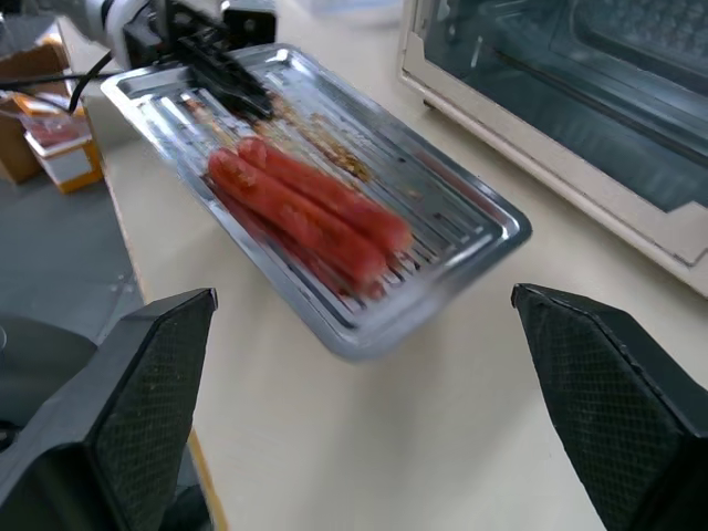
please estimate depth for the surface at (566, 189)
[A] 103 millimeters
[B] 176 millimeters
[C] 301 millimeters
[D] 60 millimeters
[C]
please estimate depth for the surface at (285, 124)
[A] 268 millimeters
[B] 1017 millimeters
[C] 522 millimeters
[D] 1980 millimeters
[A]
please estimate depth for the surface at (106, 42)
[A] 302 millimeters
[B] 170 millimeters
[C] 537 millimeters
[A]
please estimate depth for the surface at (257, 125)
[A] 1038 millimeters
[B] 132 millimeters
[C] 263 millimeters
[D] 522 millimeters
[C]
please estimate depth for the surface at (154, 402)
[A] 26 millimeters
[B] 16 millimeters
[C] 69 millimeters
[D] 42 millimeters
[C]
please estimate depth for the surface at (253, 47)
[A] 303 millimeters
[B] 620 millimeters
[A]
